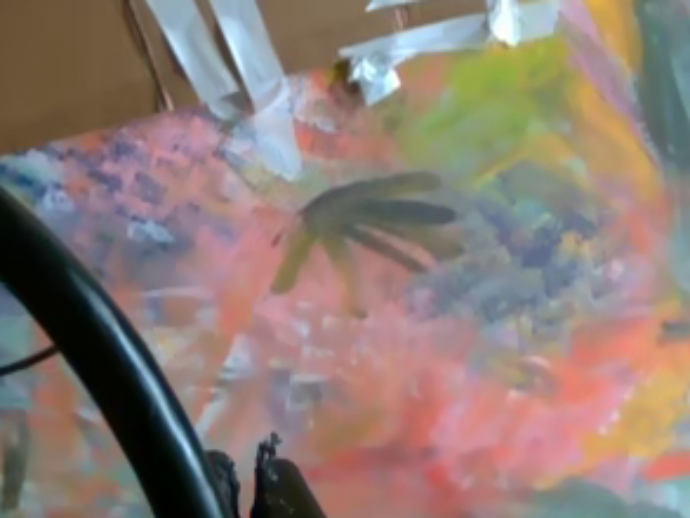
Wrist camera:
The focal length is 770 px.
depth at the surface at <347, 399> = 1.29m
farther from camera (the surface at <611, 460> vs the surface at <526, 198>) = the surface at <611, 460>
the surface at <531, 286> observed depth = 1.20m
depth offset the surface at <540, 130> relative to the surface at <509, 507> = -0.47m
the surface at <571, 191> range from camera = 1.11m
